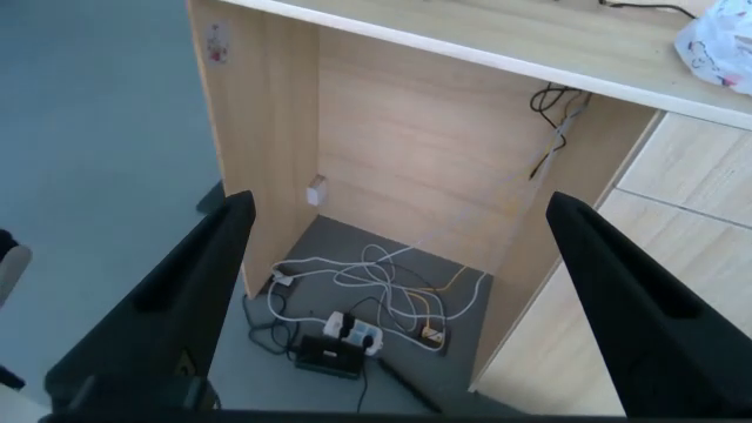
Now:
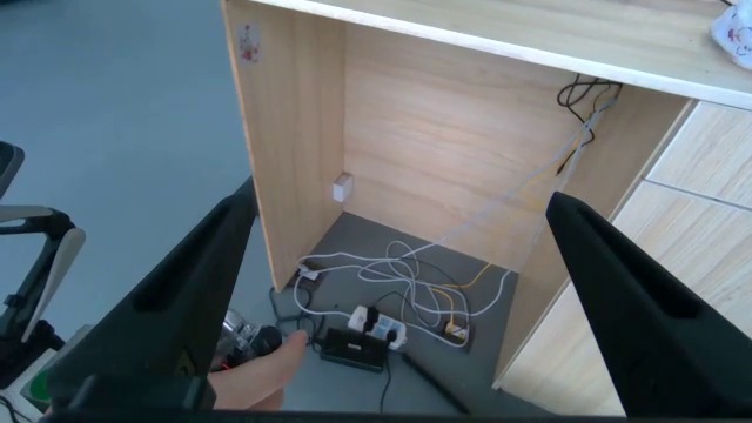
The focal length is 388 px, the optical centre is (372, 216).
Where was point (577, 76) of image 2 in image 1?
[549, 84]
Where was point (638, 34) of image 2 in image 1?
[608, 44]
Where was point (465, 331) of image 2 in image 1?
[442, 335]
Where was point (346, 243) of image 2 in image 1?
[321, 248]
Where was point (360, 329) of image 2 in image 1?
[335, 335]
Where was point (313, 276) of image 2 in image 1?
[287, 282]
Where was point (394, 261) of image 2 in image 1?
[370, 265]
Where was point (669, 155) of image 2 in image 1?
[638, 164]
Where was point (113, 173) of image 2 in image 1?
[73, 176]
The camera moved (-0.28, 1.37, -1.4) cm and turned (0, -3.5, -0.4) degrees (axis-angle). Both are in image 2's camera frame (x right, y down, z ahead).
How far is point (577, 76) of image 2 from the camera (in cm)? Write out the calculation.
Same point in image 1: (549, 84)
Lens distortion: small
Corrected for the turn = (549, 84) rotated by (0, 3.5, 0.4) degrees = (579, 81)
Shift in y = 81 - 76 = 5 px, too small to triangulate
Estimated depth ≈ 89.4 cm
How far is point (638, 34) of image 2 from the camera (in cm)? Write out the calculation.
Same point in image 1: (608, 44)
Lens distortion: small
Corrected for the turn = (608, 44) rotated by (0, 3.5, 0.4) degrees = (643, 39)
Shift in x = 643 - 638 = 5 px, too small to triangulate
Estimated depth ≈ 58.1 cm
